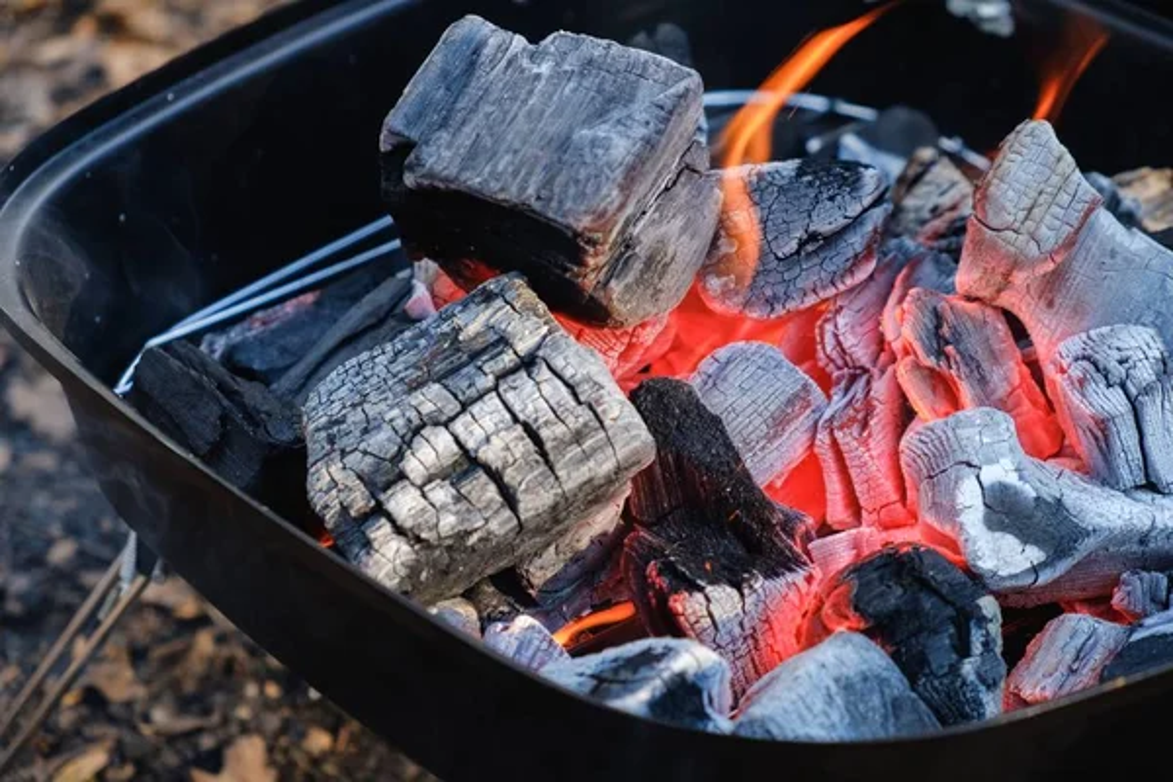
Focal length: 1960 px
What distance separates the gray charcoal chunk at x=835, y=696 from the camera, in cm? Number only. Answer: 55.0
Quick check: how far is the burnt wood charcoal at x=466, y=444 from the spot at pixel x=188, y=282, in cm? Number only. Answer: 20.5
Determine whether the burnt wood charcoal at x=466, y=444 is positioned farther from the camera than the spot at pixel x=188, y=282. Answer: No
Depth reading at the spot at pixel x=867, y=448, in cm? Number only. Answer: 66.0
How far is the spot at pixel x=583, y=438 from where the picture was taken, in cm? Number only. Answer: 58.8
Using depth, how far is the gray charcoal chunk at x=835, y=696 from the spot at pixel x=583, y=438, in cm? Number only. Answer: 10.8
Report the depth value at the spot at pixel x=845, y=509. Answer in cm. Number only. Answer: 67.0
